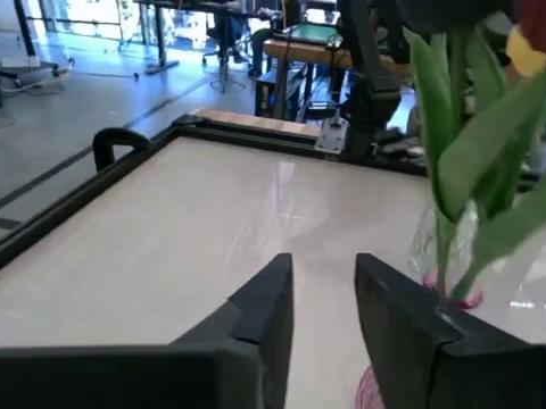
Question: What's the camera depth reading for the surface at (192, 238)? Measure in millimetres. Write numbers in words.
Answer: four hundred eighty millimetres

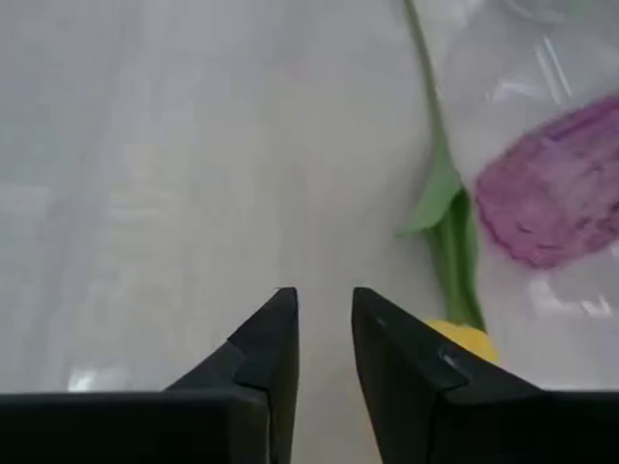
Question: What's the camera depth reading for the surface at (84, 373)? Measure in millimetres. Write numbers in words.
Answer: one hundred forty-three millimetres

